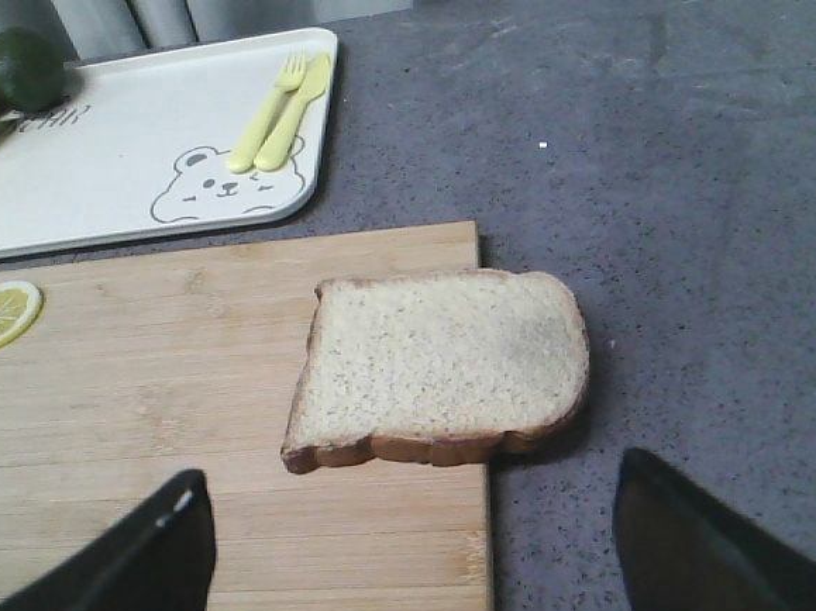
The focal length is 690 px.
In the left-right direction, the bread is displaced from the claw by 1.1 cm to the right.
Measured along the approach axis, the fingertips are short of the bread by 19.8 cm.
